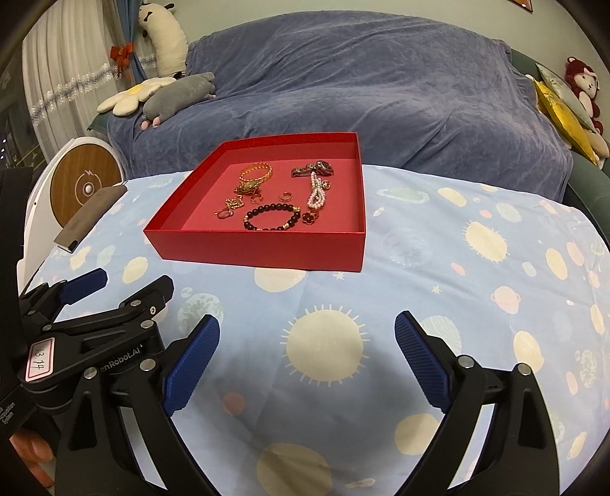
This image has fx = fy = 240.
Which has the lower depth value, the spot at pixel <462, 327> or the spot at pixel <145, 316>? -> The spot at pixel <145, 316>.
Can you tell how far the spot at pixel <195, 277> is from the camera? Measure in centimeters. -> Approx. 23.4 cm.
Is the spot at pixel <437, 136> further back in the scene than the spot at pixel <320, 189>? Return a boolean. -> True
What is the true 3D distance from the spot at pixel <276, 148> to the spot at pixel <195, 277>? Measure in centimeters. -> Approx. 26.1 cm.
